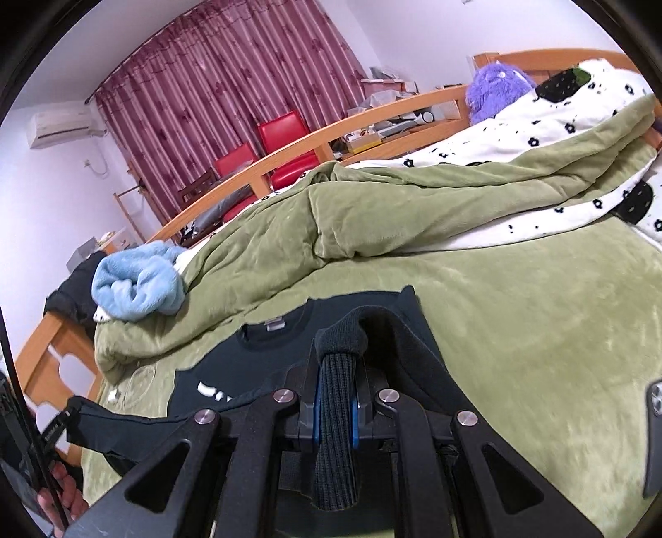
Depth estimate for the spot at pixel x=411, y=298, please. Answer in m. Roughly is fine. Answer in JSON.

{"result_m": 0.36}

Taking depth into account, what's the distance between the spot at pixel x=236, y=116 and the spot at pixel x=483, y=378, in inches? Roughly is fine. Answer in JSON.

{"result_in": 94}

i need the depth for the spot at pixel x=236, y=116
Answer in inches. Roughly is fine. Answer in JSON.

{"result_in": 69}

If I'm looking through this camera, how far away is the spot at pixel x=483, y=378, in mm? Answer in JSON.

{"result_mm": 244}

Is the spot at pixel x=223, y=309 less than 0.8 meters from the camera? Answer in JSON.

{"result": true}

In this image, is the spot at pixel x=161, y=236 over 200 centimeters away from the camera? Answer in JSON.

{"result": false}

